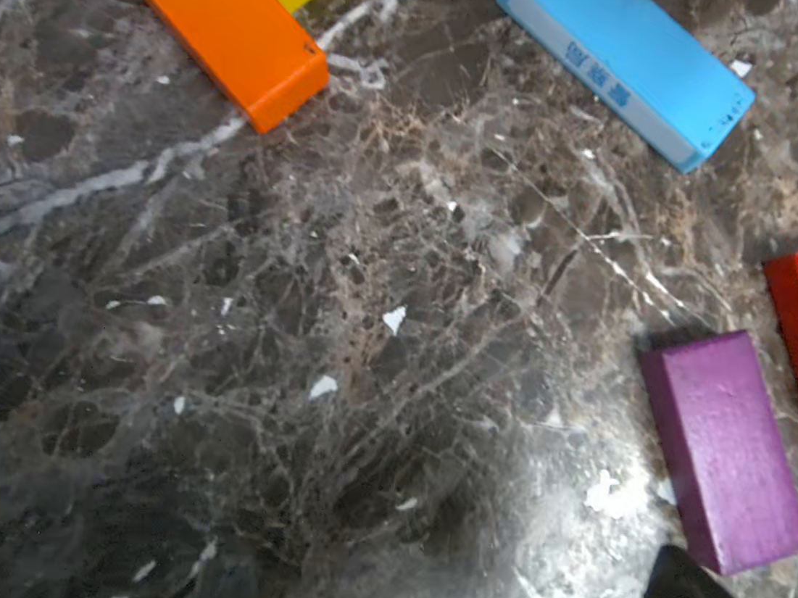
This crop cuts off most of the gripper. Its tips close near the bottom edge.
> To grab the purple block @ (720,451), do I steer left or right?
right
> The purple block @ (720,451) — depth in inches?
5
